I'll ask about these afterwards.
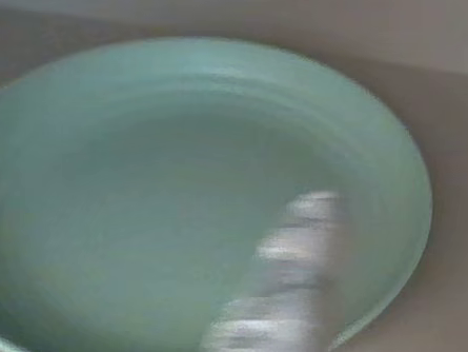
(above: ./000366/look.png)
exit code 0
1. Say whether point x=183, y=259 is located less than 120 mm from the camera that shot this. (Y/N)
N.
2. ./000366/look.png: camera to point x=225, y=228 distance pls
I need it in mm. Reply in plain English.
It's roughly 305 mm from the lens.
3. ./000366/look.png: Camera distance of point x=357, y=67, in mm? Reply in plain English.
Depth: 401 mm.
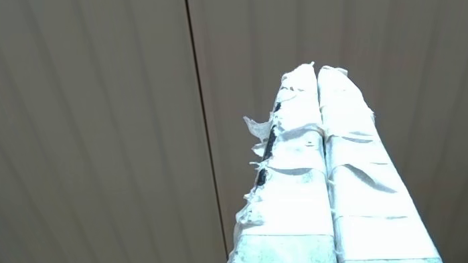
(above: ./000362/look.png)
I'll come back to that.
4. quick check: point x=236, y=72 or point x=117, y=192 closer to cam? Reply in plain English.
Point x=236, y=72, it seems.
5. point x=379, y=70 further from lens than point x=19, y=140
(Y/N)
N.
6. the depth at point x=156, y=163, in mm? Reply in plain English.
533 mm.
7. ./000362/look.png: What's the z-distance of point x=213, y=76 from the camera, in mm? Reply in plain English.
It's roughly 449 mm from the lens.
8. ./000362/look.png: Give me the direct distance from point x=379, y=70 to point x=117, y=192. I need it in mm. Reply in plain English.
It's about 351 mm.
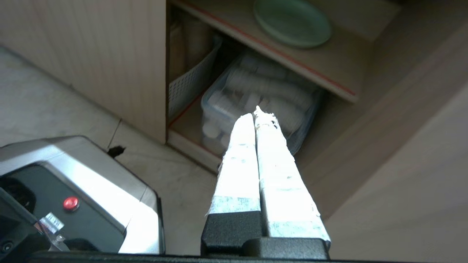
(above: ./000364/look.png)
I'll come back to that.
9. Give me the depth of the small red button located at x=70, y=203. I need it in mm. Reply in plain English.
The small red button located at x=70, y=203 sits about 480 mm away.
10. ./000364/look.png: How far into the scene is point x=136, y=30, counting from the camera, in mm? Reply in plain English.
The camera is 490 mm from point x=136, y=30.
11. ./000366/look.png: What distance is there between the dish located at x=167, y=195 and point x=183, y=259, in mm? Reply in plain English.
They're about 38 mm apart.
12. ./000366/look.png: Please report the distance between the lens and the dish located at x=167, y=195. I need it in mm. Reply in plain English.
Roughly 320 mm from the viewpoint.
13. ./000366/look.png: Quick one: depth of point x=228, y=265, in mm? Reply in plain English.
Approximately 289 mm.
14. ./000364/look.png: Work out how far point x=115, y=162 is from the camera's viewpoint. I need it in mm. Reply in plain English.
Close to 552 mm.
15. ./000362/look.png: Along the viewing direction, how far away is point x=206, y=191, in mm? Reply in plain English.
565 mm or so.
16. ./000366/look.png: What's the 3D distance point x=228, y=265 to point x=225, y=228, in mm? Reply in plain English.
roughly 21 mm
